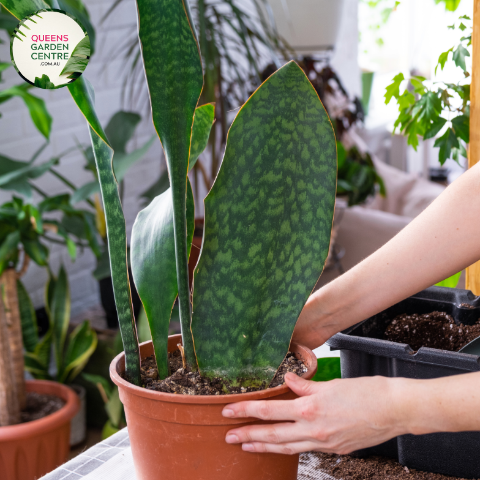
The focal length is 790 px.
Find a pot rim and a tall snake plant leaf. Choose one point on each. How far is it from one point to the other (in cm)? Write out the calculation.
Pot rim: pixel (207, 398), depth ≈ 74.8 cm
Tall snake plant leaf: pixel (265, 231), depth ≈ 78.3 cm
Difference in the image plane ≈ 16.9 cm
Depth difference = 78.3 − 74.8 = 3.5 cm
Total distance = √(difference in the image plane² + depth difference²) = √(16.9² + 3.5²) = 17.3 cm
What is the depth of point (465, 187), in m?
0.877
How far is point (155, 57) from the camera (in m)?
0.724
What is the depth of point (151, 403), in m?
0.769
